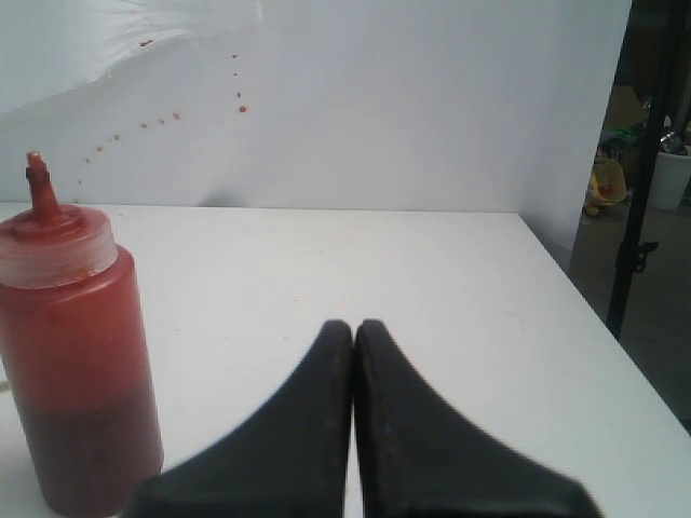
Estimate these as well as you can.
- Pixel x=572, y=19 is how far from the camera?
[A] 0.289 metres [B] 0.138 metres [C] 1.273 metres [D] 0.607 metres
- D
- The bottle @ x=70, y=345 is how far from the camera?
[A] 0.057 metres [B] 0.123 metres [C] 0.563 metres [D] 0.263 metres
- D
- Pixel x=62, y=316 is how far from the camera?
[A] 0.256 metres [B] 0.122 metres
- A
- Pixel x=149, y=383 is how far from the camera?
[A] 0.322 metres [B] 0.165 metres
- A
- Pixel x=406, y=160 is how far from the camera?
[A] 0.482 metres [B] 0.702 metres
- B
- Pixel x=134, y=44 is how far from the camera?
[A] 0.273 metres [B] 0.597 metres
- B
